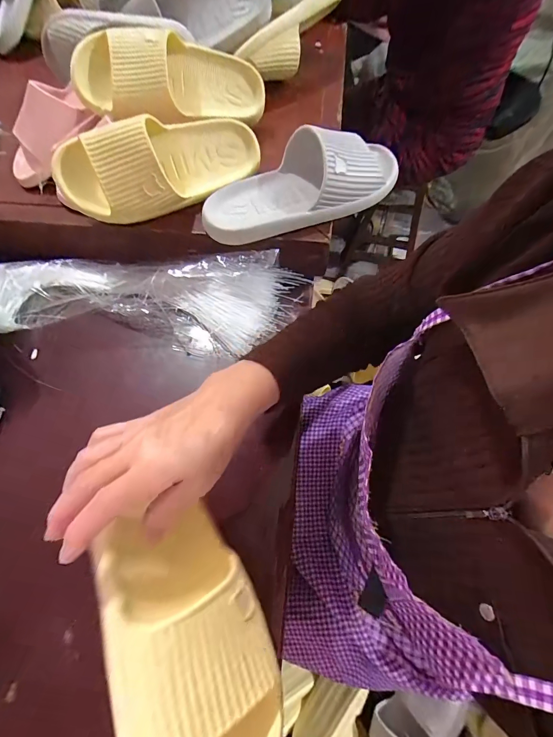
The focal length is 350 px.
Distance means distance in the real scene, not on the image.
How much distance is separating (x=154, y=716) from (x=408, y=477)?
0.217 metres

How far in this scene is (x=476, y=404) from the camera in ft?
0.719

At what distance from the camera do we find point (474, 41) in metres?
0.641

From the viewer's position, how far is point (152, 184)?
0.405 metres

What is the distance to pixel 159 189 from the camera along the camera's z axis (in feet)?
1.357

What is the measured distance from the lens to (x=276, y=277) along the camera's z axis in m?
0.462

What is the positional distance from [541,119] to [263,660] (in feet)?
5.336

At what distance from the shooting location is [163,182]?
1.339 ft

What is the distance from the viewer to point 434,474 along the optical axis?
0.250 m

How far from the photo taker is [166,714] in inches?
7.72

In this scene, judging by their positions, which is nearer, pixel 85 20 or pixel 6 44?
pixel 85 20

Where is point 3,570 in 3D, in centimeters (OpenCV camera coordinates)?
(-31.8, 23.6, 40.8)

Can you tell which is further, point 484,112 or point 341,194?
point 484,112

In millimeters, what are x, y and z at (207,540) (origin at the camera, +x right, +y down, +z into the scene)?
(-57, 144, 292)

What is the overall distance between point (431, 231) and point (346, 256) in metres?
0.499

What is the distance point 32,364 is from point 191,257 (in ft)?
0.817

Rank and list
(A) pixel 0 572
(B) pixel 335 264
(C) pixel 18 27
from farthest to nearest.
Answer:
(B) pixel 335 264, (C) pixel 18 27, (A) pixel 0 572

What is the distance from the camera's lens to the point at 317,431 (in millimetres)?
572

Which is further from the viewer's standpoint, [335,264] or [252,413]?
[335,264]

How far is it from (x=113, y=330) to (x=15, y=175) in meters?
0.277

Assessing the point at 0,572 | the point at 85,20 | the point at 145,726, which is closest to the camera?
the point at 145,726

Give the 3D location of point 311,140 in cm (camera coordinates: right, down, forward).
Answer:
(4.2, -27.9, 42.6)

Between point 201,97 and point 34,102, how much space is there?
8.47 inches
